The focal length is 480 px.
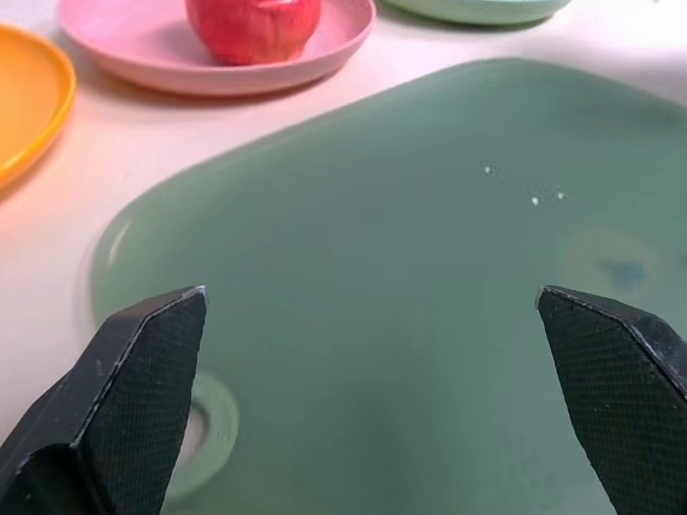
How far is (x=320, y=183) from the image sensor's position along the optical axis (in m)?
0.217

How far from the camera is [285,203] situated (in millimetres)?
205

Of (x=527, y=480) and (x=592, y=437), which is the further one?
(x=527, y=480)

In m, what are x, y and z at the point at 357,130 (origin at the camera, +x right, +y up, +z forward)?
(0.008, 0.067, 0.252)

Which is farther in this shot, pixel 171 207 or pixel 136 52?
pixel 136 52

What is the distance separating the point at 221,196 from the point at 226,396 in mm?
98

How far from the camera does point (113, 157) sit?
22.6 cm

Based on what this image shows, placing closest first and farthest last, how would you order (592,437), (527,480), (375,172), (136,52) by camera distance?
(592,437) < (527,480) < (375,172) < (136,52)

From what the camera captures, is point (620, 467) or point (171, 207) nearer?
point (620, 467)

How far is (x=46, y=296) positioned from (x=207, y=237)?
61 mm

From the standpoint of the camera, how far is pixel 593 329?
0.082 meters

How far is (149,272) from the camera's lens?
0.173 meters

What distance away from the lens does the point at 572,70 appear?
0.321 metres

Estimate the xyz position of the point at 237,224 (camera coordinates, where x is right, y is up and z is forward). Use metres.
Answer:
(-0.043, 0.014, 0.194)

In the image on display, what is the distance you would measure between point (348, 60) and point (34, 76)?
0.617 ft

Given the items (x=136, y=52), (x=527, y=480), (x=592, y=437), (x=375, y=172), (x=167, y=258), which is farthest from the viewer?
(x=136, y=52)

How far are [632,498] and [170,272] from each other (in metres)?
0.151

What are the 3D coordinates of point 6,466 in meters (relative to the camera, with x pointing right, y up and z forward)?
(-0.039, -0.024, 0.053)

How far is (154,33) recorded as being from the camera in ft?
1.032

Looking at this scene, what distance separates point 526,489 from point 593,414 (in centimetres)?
5.4

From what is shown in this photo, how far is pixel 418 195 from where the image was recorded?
8.42 inches

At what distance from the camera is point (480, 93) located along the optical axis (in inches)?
11.40
